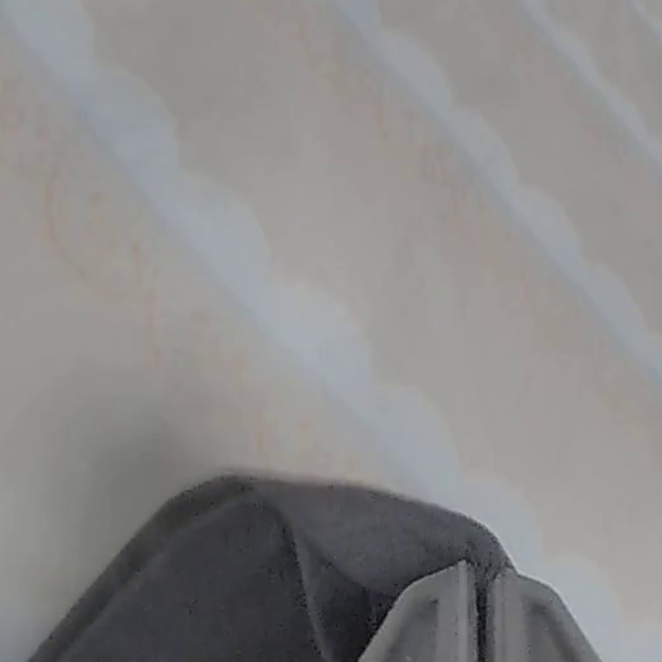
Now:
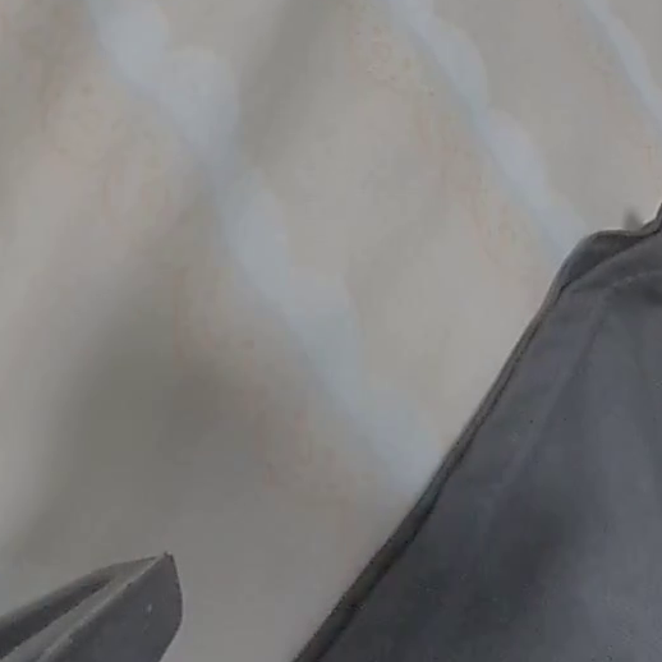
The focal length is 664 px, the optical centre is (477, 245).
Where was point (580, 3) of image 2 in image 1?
out of view
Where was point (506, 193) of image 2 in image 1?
[1, 54]
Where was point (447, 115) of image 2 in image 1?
out of view
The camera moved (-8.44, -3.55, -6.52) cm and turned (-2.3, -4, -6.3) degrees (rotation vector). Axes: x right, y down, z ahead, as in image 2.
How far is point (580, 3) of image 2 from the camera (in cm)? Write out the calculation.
In image 1: out of view, so can't triangulate
Depth by eye ≈ 21.9 cm
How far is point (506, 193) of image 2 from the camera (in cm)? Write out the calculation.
In image 1: (1, 54)
Lens distortion: too large to triangulate
Depth by eye ≈ 17.5 cm
